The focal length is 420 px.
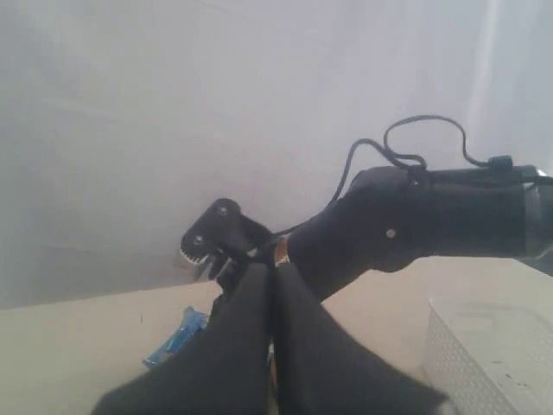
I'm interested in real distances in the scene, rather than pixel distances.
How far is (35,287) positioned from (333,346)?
0.912 meters

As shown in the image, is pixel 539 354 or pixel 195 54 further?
pixel 195 54

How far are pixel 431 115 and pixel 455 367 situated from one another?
72.9cm

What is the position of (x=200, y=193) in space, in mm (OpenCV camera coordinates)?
(-158, 10, 895)

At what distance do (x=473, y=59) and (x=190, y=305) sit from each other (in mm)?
854

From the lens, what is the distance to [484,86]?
106.3cm

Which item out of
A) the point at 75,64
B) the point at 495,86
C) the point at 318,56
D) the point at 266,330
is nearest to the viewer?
the point at 266,330

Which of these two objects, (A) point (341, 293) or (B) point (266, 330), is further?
(A) point (341, 293)

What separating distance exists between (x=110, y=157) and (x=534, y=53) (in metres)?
1.043

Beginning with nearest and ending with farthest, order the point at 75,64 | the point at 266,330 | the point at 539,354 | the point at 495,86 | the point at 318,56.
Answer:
the point at 266,330 < the point at 539,354 < the point at 75,64 < the point at 318,56 < the point at 495,86

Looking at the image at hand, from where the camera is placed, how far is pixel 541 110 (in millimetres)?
1181

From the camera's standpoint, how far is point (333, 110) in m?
0.933

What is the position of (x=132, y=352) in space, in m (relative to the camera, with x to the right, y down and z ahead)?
(-0.178, 0.205, 0.536)

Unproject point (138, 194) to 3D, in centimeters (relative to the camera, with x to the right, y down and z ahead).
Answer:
(-27.0, 1.1, 84.6)

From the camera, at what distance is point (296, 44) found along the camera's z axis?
2.777 ft

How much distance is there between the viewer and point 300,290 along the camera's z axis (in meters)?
0.098

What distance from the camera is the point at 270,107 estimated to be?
87.8 centimetres

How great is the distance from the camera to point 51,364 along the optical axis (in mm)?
500

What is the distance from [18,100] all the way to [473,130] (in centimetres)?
102.0

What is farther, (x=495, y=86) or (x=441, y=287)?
(x=495, y=86)

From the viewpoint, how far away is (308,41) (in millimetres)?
852

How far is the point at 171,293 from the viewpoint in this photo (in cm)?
68.6
